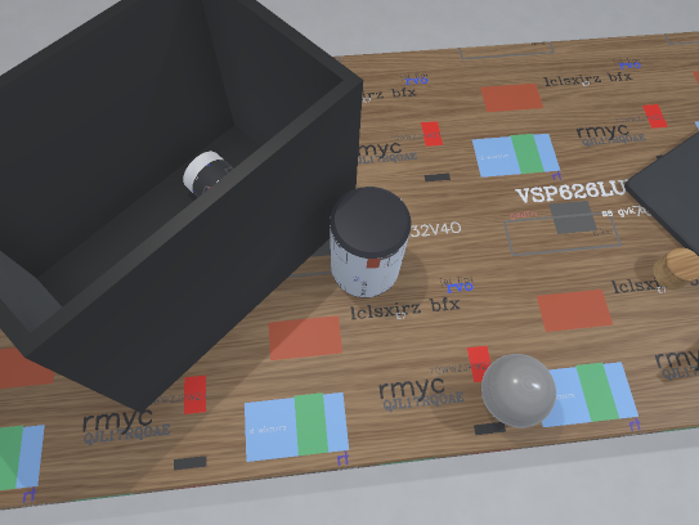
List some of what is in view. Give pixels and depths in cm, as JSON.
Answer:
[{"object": "ball", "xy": [519, 390], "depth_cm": 48.6}, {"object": "can", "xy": [368, 241], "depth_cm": 49.1}, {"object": "cylinder", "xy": [677, 268], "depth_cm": 57.6}]

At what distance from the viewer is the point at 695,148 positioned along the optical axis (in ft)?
2.164

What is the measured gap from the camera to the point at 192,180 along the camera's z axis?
588 mm

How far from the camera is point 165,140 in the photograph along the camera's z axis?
59.2 cm

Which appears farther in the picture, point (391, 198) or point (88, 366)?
point (391, 198)

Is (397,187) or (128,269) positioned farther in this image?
(397,187)

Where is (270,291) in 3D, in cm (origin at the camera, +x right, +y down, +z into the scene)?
(-8.3, 3.0, 58.2)

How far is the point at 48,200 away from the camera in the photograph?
1.712 ft

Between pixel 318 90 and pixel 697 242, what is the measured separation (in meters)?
0.451

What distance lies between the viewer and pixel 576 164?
661 mm

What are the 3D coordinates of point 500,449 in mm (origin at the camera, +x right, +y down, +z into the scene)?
(144, 178, 530)

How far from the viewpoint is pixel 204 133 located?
24.95 inches

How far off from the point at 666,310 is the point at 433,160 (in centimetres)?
30.1

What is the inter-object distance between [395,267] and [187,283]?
20.2cm

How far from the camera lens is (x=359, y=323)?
575 millimetres

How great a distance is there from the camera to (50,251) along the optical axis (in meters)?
0.572

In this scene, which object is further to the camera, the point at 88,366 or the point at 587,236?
the point at 587,236

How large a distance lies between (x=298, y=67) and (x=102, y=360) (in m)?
0.279
